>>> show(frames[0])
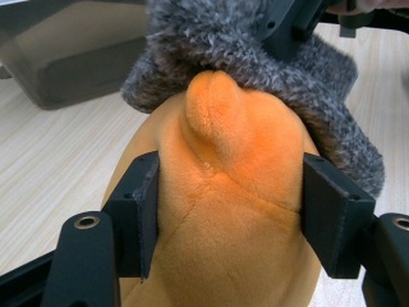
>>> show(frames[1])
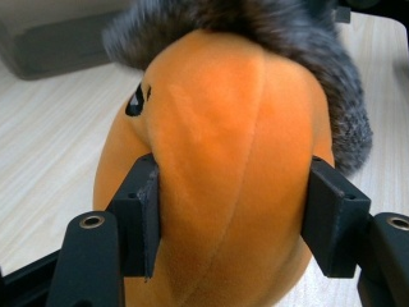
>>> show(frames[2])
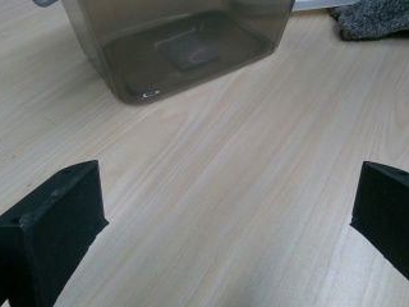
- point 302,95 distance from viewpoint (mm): 270
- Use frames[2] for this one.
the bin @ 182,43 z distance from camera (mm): 231
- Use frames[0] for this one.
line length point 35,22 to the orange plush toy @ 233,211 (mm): 268
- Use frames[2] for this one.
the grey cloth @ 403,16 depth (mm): 324
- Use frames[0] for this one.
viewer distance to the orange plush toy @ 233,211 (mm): 79
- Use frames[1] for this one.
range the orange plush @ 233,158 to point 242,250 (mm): 27
